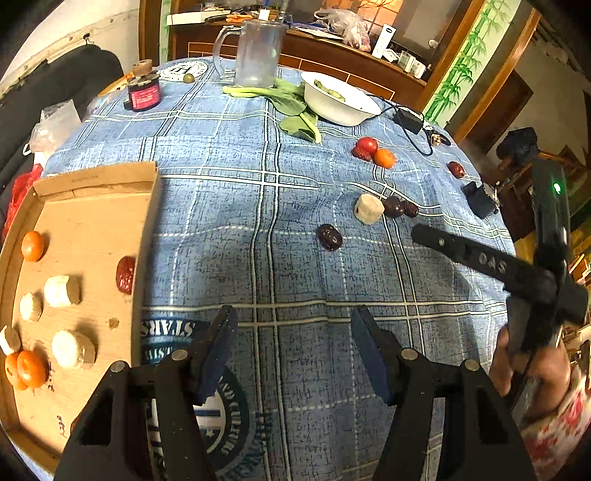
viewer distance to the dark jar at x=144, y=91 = 9.3 in
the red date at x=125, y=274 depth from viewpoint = 5.5 in
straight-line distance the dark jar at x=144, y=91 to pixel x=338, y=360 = 17.5 in
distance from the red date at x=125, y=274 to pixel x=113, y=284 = 1.0 in
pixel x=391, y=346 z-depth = 3.1 in
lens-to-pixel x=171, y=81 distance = 12.6 in
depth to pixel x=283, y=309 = 7.0 in
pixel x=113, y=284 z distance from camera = 5.7 in
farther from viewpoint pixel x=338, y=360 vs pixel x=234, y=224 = pixel x=234, y=224
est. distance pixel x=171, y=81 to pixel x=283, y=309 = 19.1 in
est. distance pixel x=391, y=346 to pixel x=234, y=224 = 6.4 in
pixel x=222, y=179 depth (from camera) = 8.8 in
